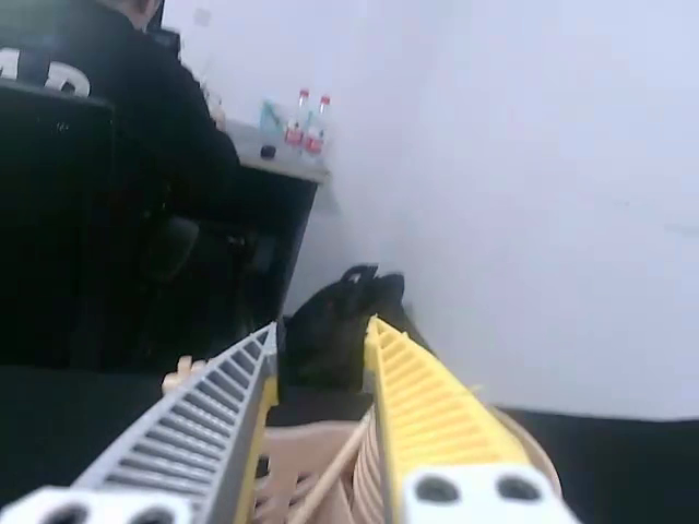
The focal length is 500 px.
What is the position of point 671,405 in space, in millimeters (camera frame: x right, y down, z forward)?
(386, 174, 575)

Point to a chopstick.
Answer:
[333,463]

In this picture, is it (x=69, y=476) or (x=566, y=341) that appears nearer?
(x=69, y=476)

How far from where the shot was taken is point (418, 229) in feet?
3.935

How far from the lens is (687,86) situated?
0.635m

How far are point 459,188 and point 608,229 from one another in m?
0.405

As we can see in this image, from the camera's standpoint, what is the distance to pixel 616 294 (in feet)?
2.206

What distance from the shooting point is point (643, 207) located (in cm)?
65.9

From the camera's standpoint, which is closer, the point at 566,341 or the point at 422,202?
the point at 566,341

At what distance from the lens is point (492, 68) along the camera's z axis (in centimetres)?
105.3

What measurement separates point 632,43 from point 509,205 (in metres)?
0.311

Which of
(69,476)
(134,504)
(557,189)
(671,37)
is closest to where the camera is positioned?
(134,504)

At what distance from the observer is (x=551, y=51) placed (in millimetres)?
891

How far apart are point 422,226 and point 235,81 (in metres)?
0.892

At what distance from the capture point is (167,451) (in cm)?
8.5

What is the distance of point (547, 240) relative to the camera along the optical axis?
810 millimetres

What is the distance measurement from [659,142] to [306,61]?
1.312 metres

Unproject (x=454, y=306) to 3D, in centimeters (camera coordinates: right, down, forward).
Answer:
(23.7, 10.3, 100.4)
